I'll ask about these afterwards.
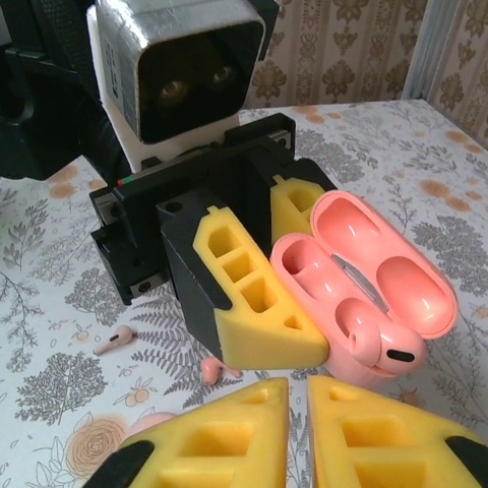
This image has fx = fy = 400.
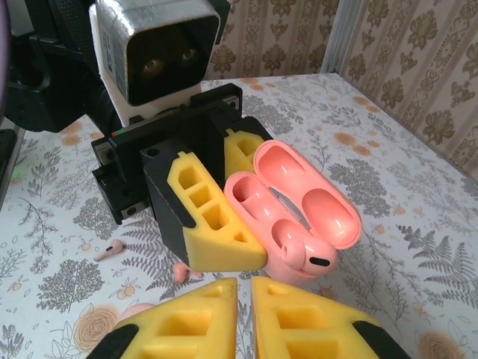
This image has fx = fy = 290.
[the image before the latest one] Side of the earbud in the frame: left.
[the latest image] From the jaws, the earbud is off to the left as seen in the photo.
